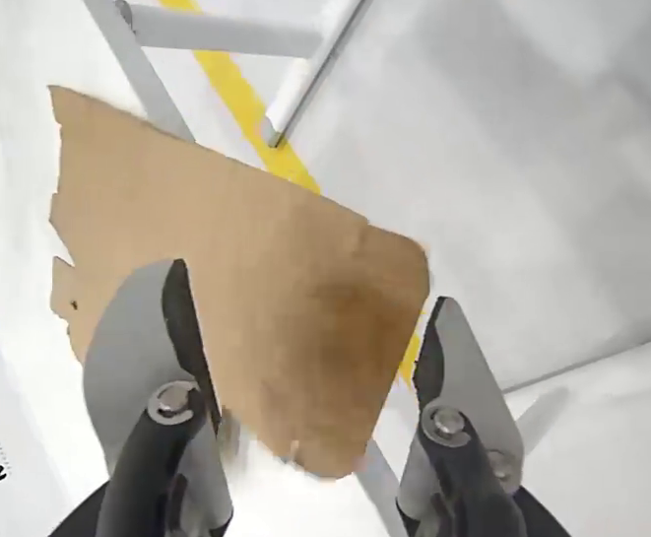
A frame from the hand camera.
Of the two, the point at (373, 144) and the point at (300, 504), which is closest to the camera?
The point at (300, 504)

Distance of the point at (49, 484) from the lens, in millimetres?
2522 millimeters

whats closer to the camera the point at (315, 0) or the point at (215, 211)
The point at (215, 211)

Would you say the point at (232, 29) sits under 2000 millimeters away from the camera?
Yep

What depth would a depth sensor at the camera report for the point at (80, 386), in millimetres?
359 millimeters

